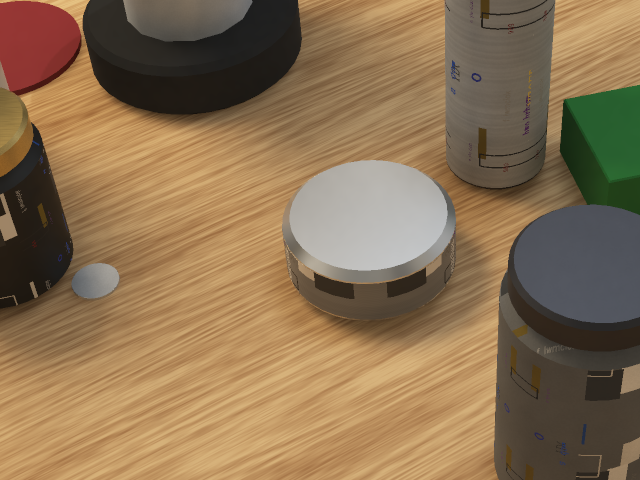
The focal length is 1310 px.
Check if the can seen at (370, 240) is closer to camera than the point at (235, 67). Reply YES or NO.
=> YES
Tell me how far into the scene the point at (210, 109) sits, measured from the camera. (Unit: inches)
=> 29.4 inches
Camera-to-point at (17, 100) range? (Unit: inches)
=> 24.3 inches
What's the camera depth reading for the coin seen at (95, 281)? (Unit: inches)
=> 26.1 inches
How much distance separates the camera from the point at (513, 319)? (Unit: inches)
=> 18.9 inches
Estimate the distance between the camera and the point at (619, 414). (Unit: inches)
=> 19.0 inches
